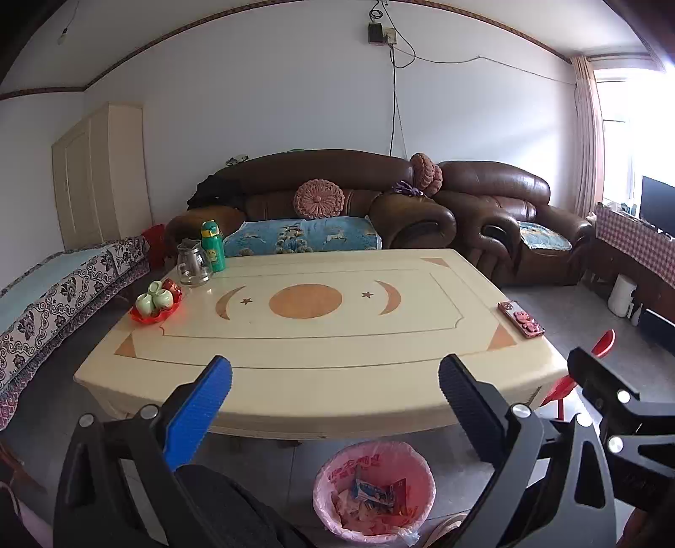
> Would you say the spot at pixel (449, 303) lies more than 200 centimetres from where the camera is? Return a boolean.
False
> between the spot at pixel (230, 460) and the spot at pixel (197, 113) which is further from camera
spot at pixel (197, 113)
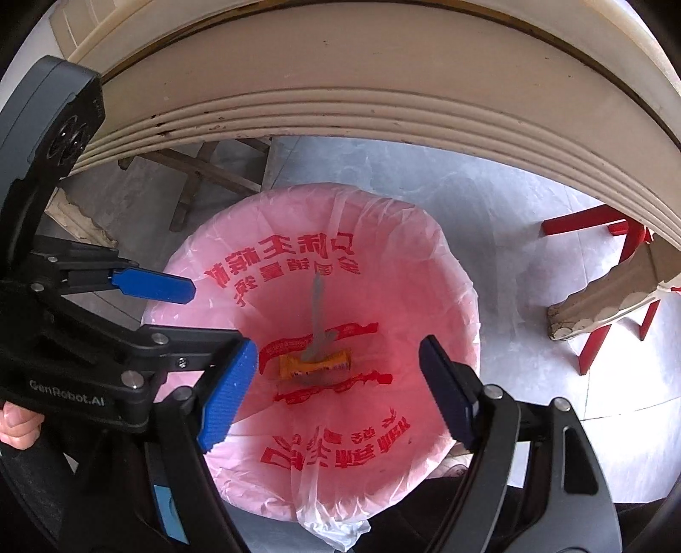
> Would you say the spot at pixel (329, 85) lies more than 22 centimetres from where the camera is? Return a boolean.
False
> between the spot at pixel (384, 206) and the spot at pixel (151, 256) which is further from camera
spot at pixel (151, 256)
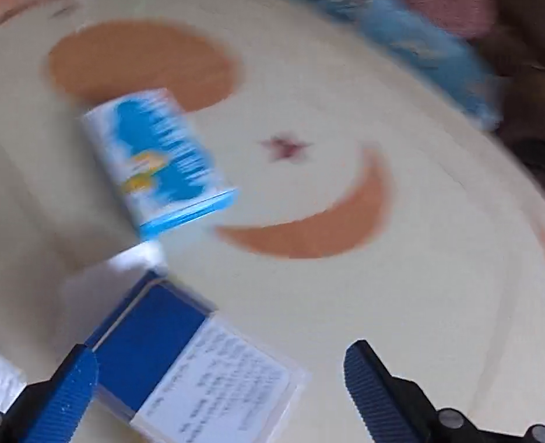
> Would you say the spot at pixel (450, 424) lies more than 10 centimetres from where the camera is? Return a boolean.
False
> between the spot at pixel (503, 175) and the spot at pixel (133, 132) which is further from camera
spot at pixel (503, 175)
